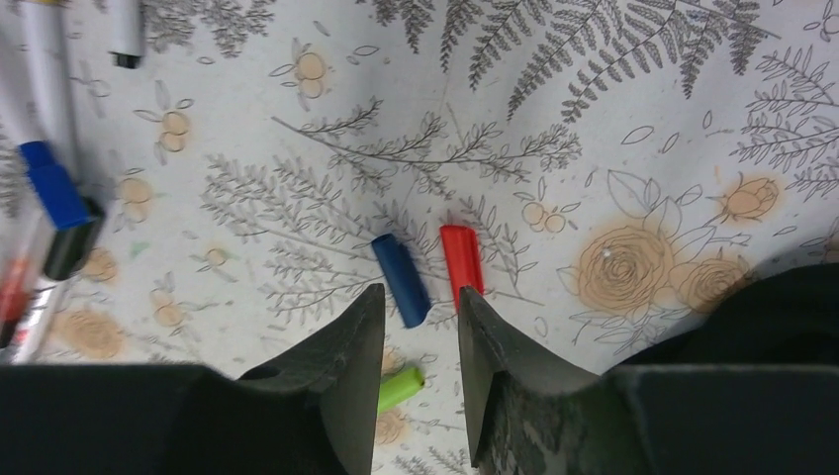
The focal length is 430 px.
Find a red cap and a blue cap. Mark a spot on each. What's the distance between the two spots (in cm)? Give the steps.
Red cap: pixel (458, 237), depth ≈ 17.4 cm
Blue cap: pixel (403, 279), depth ≈ 18.1 cm
Gap in the image plane ≈ 2.9 cm
Depth gap = 18.1 - 17.4 = 0.7 cm
Total distance = sqrt(gap in the image plane^2 + depth gap^2) = sqrt(2.9^2 + 0.7^2) = 3.0 cm
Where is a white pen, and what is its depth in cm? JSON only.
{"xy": [127, 35], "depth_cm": 15.4}
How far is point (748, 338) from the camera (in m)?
0.172
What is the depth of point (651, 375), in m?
0.034
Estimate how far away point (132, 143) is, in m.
0.175
